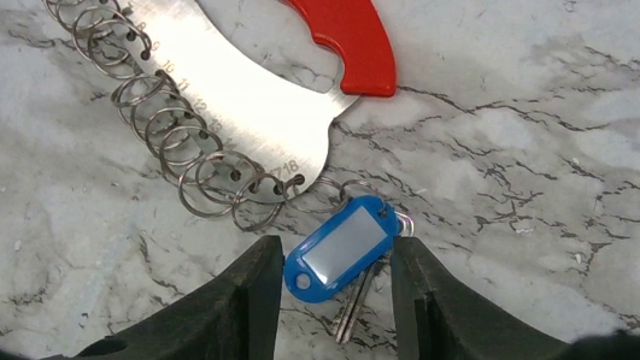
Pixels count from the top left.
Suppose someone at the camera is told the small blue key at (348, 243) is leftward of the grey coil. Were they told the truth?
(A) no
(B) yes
A

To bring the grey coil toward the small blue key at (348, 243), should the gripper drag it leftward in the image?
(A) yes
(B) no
B

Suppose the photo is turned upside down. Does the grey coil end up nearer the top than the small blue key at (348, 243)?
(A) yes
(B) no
B

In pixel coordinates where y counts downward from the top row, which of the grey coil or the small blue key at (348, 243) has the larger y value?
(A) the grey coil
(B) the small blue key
B

